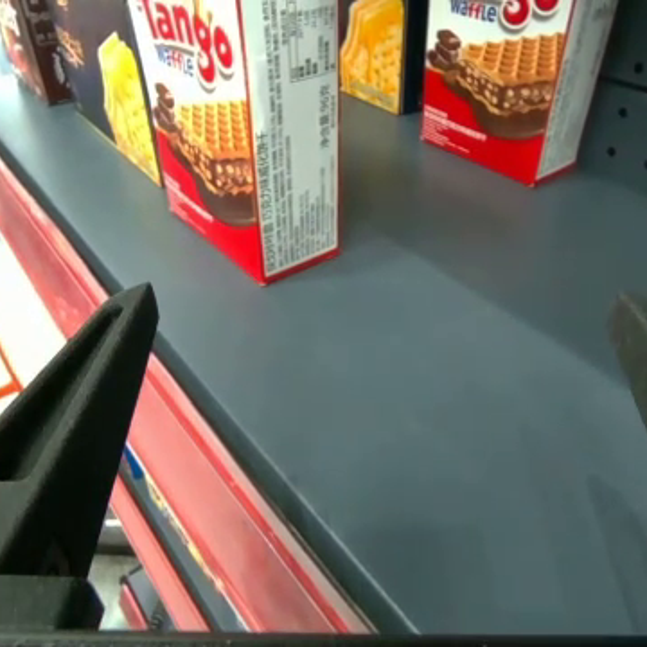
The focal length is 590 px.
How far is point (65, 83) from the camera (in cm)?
45.1
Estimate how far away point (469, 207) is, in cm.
33.4
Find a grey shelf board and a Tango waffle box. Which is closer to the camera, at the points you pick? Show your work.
Grey shelf board: pixel (405, 385), depth ≈ 22.9 cm
Tango waffle box: pixel (516, 47), depth ≈ 32.2 cm
Depths: 22.9 < 32.2
Closer to the camera: grey shelf board
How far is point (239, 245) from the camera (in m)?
0.277
